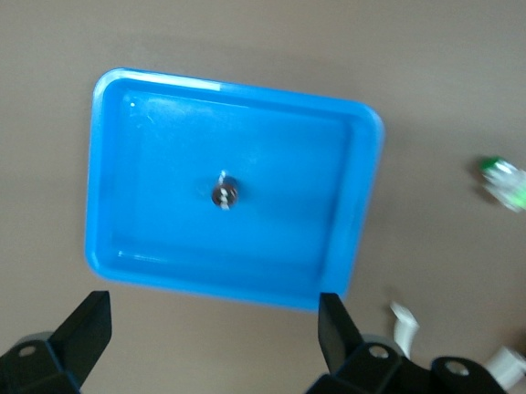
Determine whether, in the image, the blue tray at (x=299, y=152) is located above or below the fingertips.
Above
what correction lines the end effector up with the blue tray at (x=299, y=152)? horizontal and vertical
Right: 8.8 cm, up: 7.0 cm
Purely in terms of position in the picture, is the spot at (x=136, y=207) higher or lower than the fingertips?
Higher
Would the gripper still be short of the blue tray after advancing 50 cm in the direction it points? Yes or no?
No
